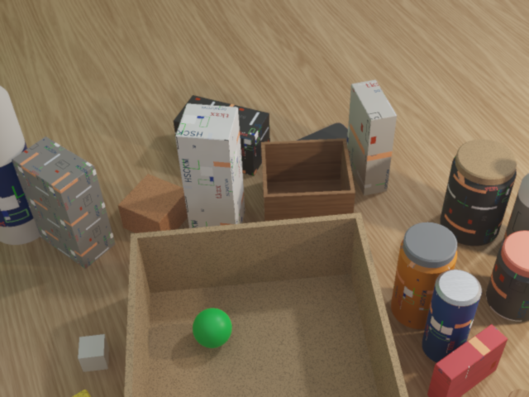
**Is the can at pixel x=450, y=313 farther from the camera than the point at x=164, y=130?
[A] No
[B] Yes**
A

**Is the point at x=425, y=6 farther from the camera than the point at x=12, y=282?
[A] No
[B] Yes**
B

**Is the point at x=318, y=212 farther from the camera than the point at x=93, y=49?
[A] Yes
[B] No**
B

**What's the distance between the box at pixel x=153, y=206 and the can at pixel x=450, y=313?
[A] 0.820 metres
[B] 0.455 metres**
B

